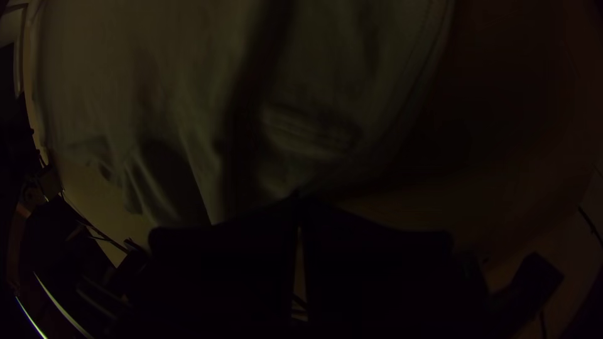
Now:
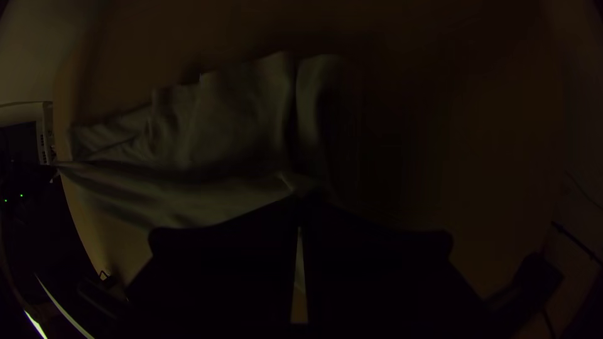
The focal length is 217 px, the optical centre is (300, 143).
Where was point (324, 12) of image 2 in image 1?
out of view
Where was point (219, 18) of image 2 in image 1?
out of view
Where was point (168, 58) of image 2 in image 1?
out of view
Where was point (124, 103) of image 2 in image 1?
out of view
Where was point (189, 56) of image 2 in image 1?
out of view
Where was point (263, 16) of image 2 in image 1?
out of view
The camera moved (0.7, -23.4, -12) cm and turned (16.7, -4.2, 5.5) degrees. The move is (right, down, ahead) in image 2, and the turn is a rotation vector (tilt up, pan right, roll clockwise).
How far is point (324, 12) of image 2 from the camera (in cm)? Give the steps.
Same point in image 1: out of view, so can't triangulate
Depth ≈ 15.5 cm
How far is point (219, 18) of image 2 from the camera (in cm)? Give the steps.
Same point in image 1: out of view, so can't triangulate
Depth ≈ 17.4 cm
